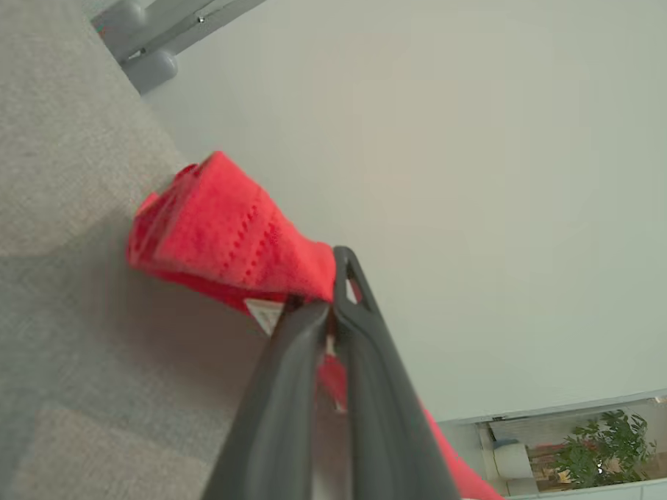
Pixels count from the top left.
At what distance from the camera does the spot at (568, 286) appear?
A: 58 cm
B: 125 cm
C: 183 cm
D: 85 cm
-> A
I want the depth gap: how far behind the spot at (139, 406) is the spot at (523, 473)?
A: 343 cm
B: 218 cm
C: 539 cm
D: 847 cm
-> A
Say the depth of the spot at (534, 163).
A: 48 cm
B: 106 cm
-> A
How far is it from the spot at (459, 340) over to the spot at (534, 163)?
A: 21 cm
B: 13 cm
C: 34 cm
D: 8 cm
-> C
What depth does the camera see the spot at (459, 340) at?
A: 391 cm
B: 218 cm
C: 67 cm
D: 121 cm
-> C
how far away is the spot at (411, 360) from the camera in this shot
A: 146 cm
B: 72 cm
-> B
